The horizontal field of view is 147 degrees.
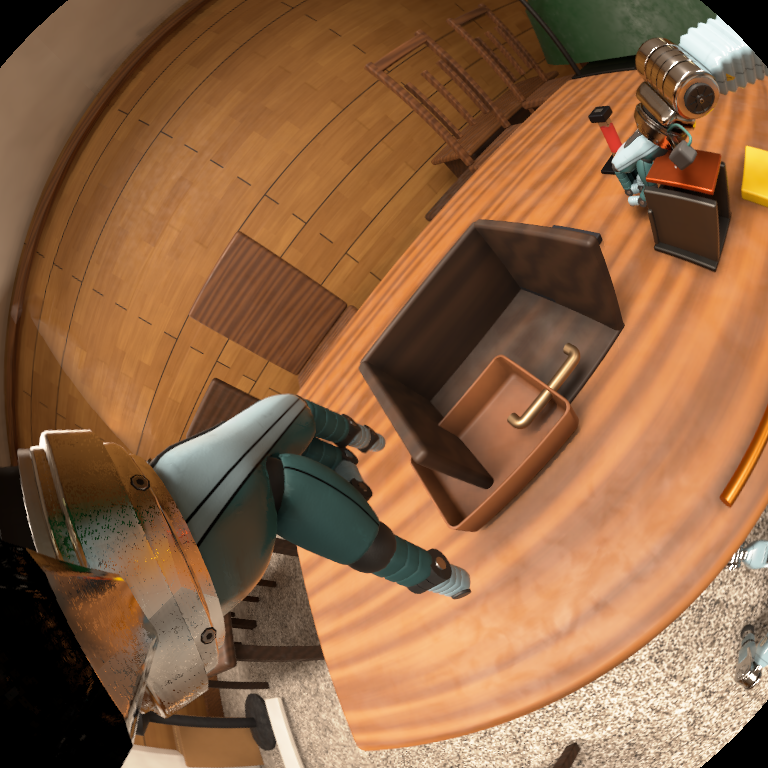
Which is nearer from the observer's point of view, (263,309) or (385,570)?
(385,570)

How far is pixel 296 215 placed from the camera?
1.887 meters

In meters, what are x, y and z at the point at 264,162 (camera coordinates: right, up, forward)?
(-0.846, 1.567, 1.599)

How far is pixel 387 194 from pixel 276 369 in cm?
169.9

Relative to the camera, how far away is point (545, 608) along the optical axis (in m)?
0.190

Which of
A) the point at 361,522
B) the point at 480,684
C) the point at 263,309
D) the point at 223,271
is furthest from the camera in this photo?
the point at 263,309

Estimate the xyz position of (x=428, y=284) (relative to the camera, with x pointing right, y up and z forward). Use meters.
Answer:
(0.052, 0.116, 0.334)

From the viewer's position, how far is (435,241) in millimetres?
642

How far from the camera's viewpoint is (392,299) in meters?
0.662

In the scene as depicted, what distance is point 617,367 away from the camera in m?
0.242

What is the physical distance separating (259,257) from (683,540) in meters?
1.528

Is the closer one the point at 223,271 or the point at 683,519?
the point at 683,519

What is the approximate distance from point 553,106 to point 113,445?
1.156 m

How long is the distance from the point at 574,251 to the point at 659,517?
9.42 inches

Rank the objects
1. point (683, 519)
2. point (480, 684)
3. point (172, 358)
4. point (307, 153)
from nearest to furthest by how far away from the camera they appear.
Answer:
point (683, 519) → point (480, 684) → point (307, 153) → point (172, 358)

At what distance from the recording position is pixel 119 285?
158.4 cm

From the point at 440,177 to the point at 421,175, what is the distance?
17.7 cm

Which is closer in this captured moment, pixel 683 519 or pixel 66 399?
pixel 683 519

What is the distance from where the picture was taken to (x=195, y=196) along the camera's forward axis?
1537 millimetres

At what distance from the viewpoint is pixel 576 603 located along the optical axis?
0.567 feet

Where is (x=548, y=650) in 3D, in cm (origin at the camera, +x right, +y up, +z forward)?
(14.7, -23.8, 16.3)

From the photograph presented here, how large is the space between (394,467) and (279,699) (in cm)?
222.0

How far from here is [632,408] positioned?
0.707 ft
